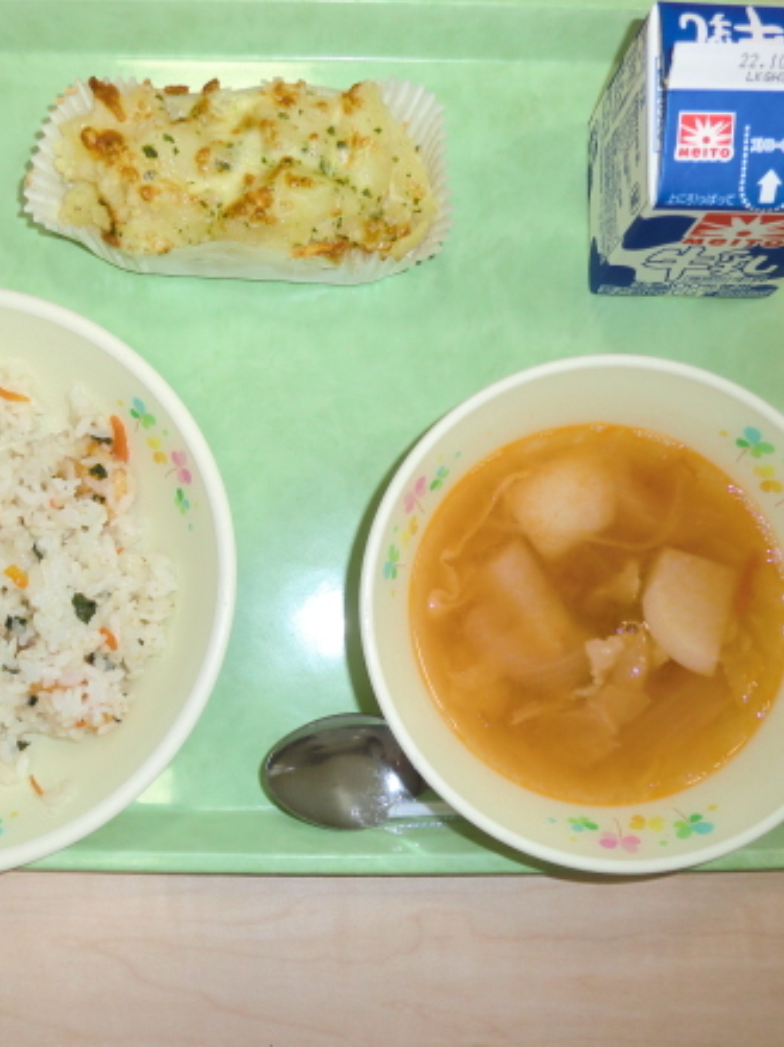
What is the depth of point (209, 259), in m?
0.34
